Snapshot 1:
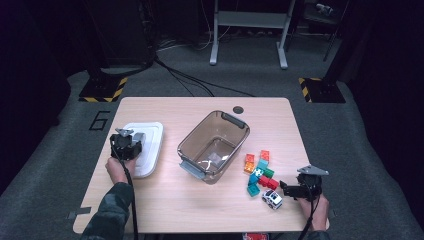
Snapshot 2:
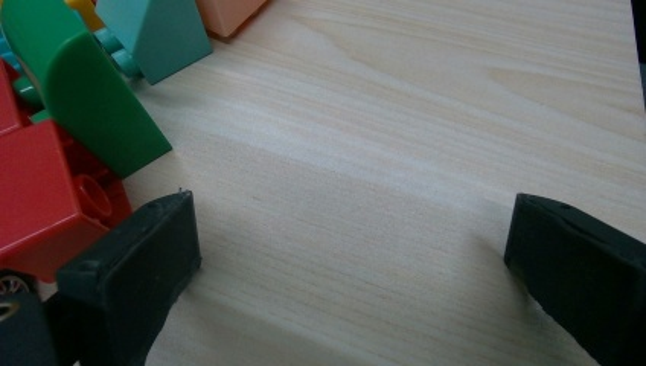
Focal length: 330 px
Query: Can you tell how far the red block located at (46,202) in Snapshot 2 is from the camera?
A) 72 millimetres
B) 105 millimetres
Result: A
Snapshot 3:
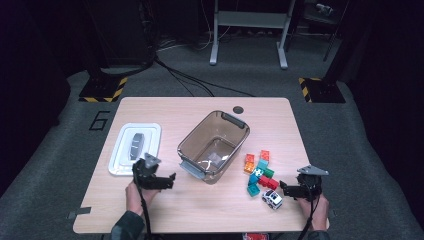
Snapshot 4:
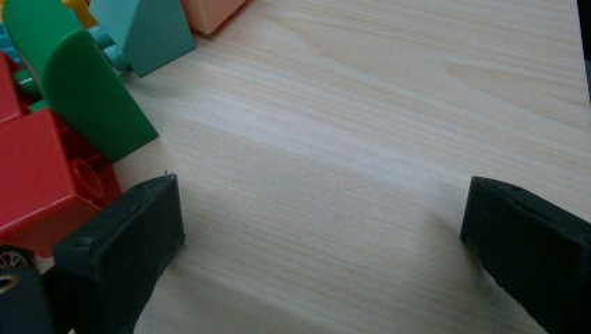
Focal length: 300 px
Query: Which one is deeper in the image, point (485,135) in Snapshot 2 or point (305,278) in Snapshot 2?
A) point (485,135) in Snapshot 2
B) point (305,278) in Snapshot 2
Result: A
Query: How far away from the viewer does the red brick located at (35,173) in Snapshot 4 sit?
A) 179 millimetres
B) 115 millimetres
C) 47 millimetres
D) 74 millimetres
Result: D
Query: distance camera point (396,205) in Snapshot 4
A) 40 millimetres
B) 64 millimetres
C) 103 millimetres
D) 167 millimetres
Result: C
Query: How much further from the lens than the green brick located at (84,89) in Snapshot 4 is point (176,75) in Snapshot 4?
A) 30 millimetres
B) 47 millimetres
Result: B
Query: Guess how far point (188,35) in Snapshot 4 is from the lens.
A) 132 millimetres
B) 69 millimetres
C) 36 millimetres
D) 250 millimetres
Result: A
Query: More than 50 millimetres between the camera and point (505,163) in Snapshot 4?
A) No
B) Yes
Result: B
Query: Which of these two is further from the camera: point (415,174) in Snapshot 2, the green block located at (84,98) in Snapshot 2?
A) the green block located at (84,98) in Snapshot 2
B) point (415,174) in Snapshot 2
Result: B
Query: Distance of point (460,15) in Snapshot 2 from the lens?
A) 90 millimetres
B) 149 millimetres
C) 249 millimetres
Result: B
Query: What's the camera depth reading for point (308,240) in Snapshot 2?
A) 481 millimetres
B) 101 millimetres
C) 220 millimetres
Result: B
